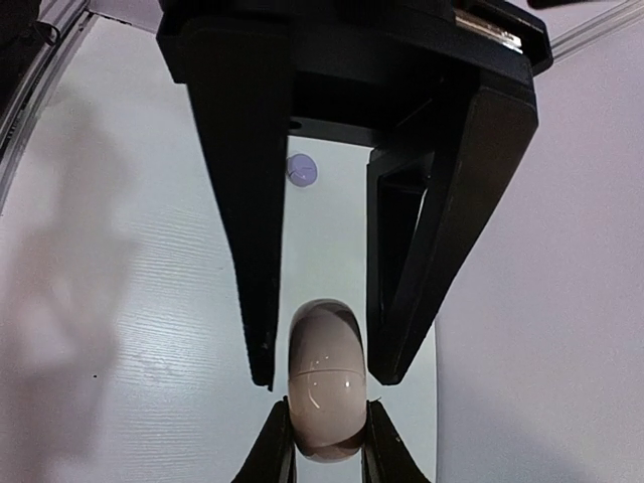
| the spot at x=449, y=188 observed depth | 6.8 centimeters |
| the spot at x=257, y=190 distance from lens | 6.1 centimeters |
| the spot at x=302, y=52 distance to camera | 6.5 centimeters |
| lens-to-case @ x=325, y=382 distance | 7.6 centimeters |
